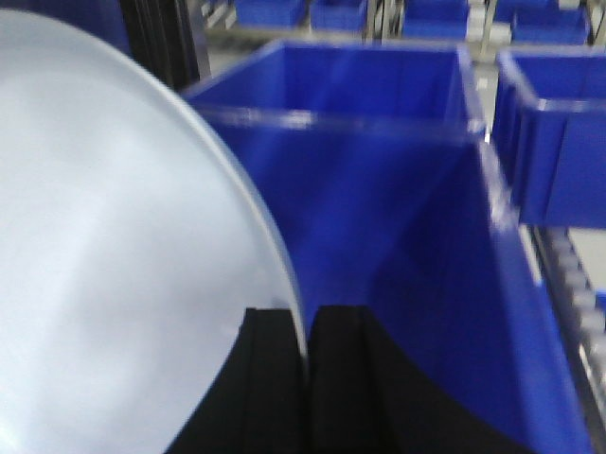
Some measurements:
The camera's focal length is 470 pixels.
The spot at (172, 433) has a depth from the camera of 147 mm.
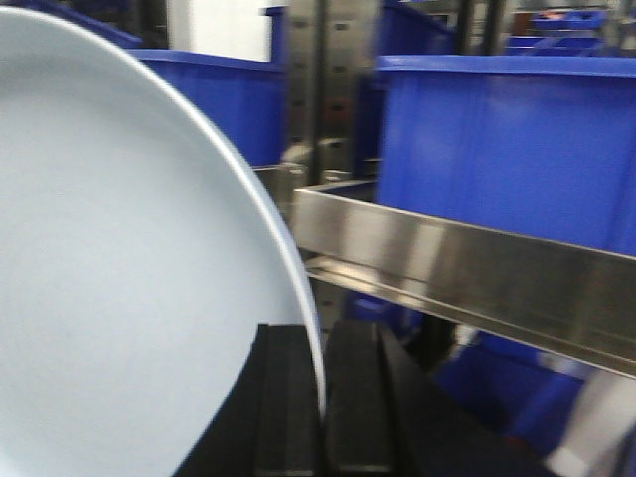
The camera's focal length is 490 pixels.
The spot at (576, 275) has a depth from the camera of 432 mm.
